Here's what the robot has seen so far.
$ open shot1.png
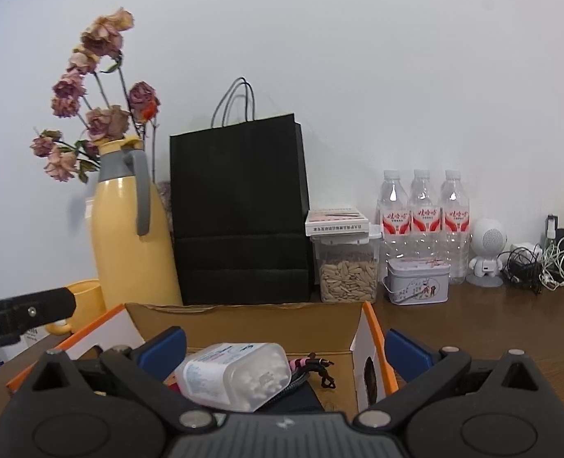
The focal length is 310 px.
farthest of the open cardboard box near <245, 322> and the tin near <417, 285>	The tin
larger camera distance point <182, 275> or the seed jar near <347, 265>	Point <182, 275>
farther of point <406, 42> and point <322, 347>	Point <406, 42>
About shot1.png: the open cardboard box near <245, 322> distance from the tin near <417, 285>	0.286 m
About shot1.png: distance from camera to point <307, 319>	0.339 m
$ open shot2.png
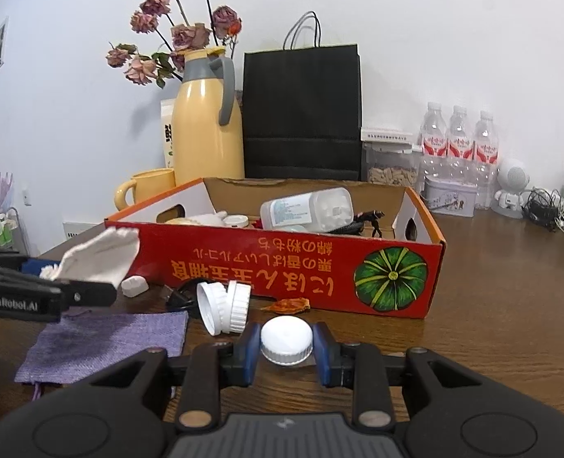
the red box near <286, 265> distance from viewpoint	0.243 m
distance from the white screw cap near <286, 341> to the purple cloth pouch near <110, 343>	0.154 m
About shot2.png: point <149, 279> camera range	0.294 m
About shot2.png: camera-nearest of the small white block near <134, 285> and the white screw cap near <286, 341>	The white screw cap
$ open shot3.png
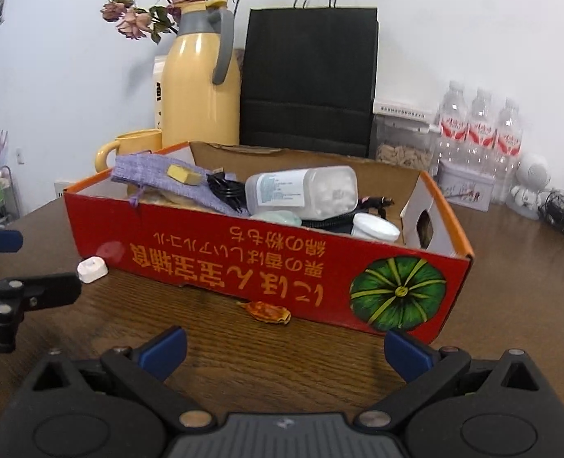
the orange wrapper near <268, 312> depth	0.191 m
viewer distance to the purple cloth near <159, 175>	0.240 m
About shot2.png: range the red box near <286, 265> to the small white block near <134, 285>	0.157 m
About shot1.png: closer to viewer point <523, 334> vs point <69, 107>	Point <523, 334>
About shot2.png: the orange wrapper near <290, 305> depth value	0.242 m
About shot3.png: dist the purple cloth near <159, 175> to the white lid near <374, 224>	0.183 m
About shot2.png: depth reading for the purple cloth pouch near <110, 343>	0.196 m
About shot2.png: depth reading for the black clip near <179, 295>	0.246 m
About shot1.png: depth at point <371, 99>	0.552 m
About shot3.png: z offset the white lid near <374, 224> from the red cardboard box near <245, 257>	0.053 m
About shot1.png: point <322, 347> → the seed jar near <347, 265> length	0.171 m
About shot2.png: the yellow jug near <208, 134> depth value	0.512 m
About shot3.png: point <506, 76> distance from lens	0.443 m
